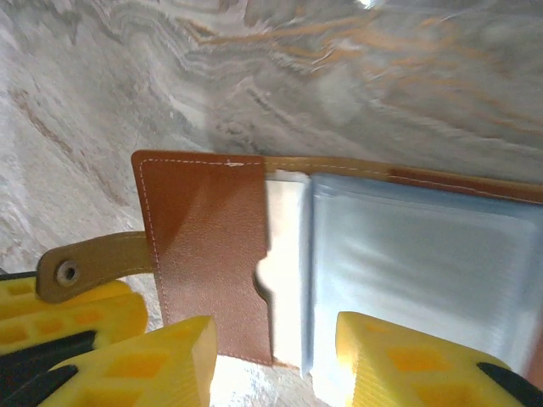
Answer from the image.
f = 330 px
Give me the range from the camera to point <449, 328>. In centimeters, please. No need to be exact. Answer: 10 cm
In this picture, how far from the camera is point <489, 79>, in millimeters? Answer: 85 mm
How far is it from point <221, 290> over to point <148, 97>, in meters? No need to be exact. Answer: 0.10 m
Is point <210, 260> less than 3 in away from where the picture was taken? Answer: no
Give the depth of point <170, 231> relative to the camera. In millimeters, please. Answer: 146 mm
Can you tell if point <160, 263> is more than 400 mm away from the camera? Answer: no
